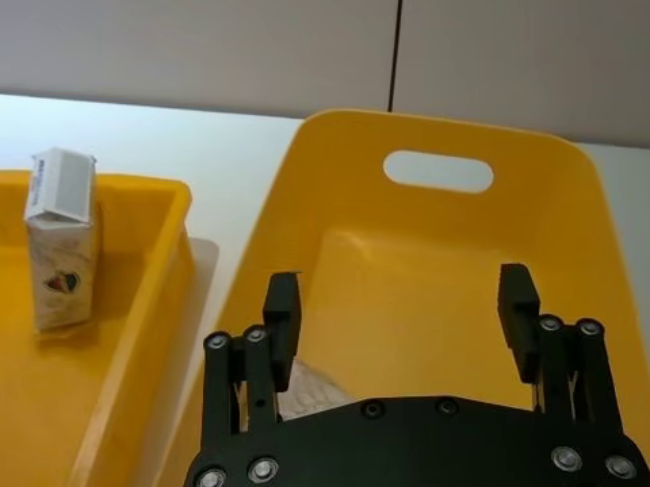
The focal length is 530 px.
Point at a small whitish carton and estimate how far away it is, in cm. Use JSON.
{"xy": [58, 211], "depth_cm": 30.0}
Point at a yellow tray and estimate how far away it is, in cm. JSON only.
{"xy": [44, 417], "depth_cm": 31.9}
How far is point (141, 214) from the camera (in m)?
0.385
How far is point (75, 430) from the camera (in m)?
0.315
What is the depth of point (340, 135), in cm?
38.1
